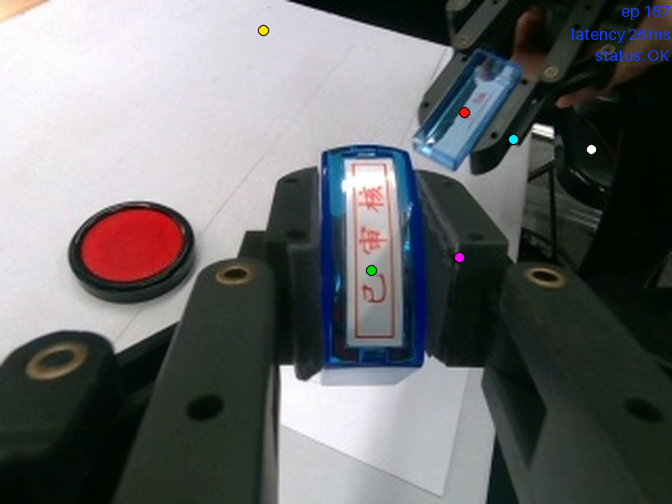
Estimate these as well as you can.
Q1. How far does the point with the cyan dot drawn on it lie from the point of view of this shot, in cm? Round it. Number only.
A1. 20

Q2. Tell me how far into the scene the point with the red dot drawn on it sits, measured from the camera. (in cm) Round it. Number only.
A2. 19

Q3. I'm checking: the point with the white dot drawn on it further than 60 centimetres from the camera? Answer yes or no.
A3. yes

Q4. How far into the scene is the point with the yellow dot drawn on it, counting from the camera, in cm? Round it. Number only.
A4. 48

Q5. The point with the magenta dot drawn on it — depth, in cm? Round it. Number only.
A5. 8

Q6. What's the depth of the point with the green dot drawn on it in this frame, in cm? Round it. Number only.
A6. 9

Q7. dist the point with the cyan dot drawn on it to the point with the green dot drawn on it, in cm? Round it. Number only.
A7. 14

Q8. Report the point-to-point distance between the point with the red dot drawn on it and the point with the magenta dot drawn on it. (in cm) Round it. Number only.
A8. 13

